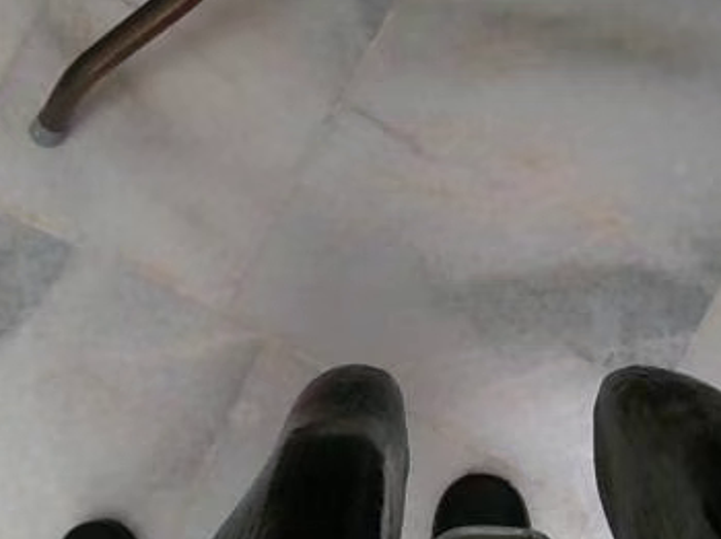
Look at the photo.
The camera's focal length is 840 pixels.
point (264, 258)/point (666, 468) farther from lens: point (264, 258)
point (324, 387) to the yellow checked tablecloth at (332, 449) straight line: not in frame
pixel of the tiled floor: (548, 241)
